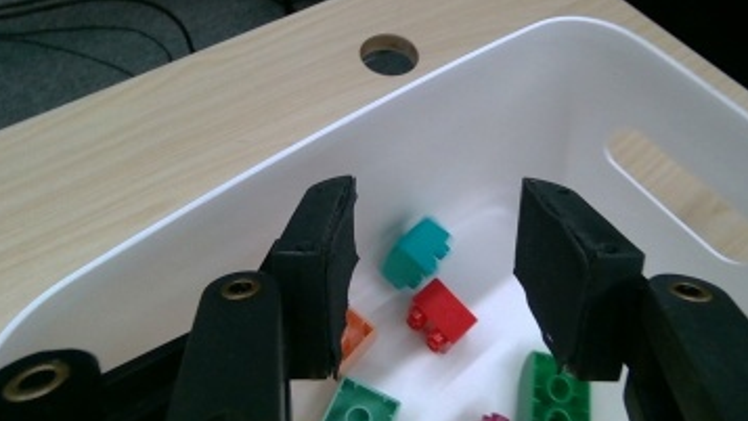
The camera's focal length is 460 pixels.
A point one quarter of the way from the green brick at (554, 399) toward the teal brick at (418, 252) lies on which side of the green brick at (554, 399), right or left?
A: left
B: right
A

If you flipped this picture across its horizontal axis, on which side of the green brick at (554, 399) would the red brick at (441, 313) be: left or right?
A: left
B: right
A

